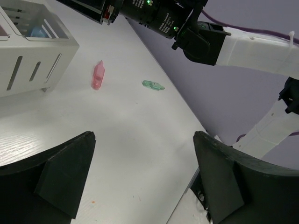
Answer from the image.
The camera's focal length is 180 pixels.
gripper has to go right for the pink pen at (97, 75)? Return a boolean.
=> False
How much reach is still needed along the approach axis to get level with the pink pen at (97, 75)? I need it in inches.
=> ~11.9in
